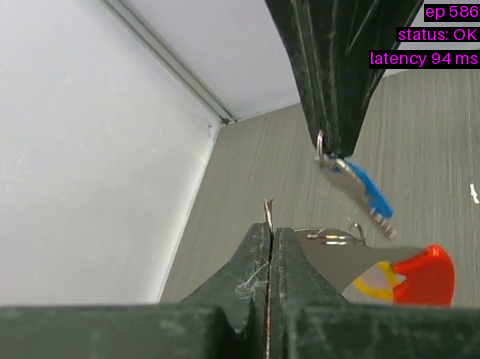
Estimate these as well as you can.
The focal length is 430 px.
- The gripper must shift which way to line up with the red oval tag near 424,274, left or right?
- right
